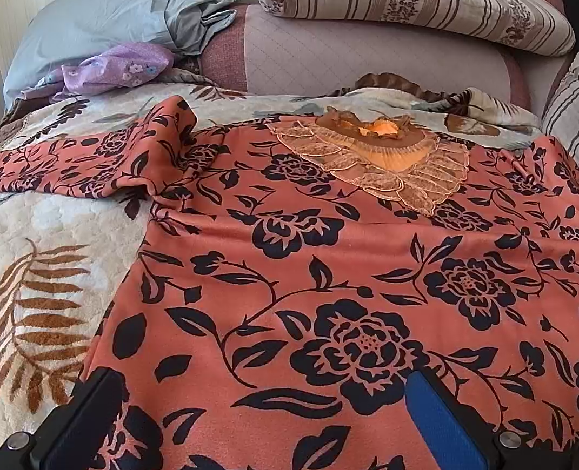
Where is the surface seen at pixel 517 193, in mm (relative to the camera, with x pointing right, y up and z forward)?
(290, 62, 348)

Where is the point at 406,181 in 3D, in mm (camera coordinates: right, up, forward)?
(126, 59, 341)

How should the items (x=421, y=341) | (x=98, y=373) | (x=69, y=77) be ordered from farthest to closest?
(x=69, y=77)
(x=421, y=341)
(x=98, y=373)

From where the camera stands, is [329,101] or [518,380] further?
[329,101]

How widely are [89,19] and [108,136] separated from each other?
19.02 inches

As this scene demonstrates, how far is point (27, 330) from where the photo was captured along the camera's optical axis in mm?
159

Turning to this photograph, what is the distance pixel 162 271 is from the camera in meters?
0.208

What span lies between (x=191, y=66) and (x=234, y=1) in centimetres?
22.3

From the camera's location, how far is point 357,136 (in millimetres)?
402

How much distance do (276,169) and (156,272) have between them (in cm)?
17.9

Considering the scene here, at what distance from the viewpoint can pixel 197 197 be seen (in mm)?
288

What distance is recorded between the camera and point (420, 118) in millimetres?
533

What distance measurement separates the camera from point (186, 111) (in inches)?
14.42

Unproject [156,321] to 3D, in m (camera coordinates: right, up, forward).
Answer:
(-0.076, -0.049, 0.175)

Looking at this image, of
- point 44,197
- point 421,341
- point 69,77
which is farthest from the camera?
point 69,77

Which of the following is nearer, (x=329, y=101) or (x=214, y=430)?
(x=214, y=430)

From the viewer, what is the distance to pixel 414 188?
1.086 feet

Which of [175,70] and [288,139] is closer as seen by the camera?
[288,139]

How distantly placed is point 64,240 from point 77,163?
16.3 cm

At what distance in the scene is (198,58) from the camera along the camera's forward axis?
2.070 feet

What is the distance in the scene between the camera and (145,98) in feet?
1.789

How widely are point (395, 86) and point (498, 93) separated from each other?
0.951ft

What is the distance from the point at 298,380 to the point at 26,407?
150 mm
